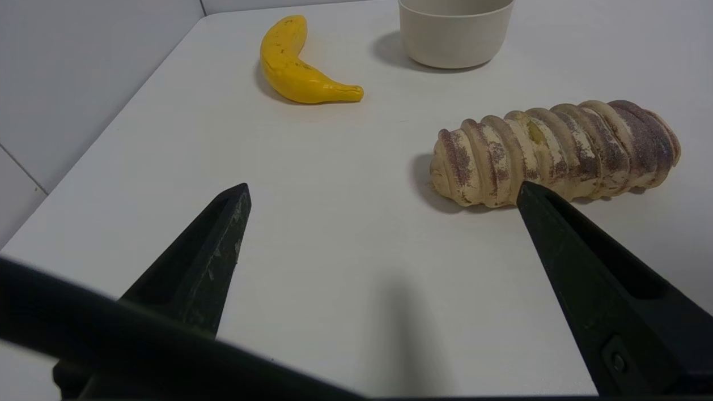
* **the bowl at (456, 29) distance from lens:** 13.0 in
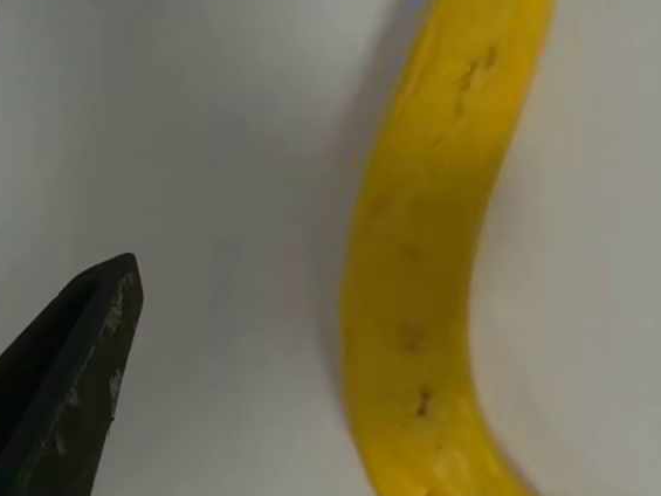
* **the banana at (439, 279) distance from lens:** 7.6 in
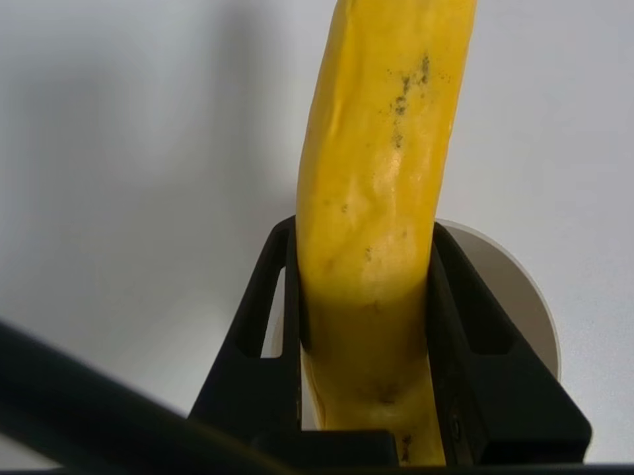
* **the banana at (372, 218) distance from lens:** 3.6 in
